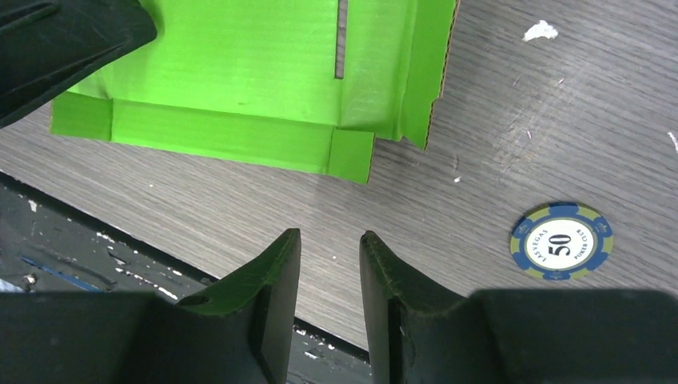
What's the range from the camera to the paper box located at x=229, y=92?
[a] 3 inches
[b] 6 inches
[b] 6 inches
How far to the side of the end effector does the paper box lie?
[a] 2 inches left
[b] 2 inches right
[a] 2 inches left
Is the small blue round token on the gripper's right or left side?
[a] right
[b] left
[a] right
